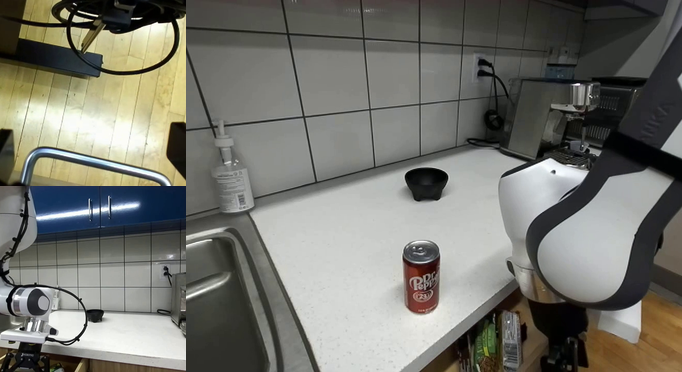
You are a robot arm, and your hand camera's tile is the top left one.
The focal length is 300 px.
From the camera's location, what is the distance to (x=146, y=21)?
0.364m

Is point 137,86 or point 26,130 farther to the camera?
point 137,86

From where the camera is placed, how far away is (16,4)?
497mm

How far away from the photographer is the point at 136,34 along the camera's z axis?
1.058 meters

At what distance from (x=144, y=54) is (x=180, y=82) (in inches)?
6.17

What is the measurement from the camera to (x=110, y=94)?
3.297 feet

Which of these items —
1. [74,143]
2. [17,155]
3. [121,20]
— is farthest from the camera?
[74,143]

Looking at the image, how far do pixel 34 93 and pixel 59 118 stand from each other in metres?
0.115

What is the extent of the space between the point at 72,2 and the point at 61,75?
26.32 inches

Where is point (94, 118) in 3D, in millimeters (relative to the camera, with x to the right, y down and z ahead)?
(2, 84, 979)

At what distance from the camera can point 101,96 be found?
3.266ft

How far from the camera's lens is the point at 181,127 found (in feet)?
0.529

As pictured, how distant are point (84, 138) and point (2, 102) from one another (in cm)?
28.9

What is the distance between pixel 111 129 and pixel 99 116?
6.2 centimetres

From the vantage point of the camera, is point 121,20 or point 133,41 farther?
point 133,41

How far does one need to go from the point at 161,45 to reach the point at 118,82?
0.203 metres

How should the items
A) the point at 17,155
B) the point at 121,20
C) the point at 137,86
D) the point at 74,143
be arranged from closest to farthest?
the point at 121,20
the point at 17,155
the point at 74,143
the point at 137,86

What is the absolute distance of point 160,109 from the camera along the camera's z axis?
105.2 cm

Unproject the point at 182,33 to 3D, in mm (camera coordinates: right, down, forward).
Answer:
(298, -204, 1110)

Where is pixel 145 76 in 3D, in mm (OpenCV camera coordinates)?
(171, -55, 1049)

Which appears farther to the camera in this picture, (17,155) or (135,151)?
(135,151)

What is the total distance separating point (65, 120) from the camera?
0.950 metres

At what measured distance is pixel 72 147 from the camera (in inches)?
37.29
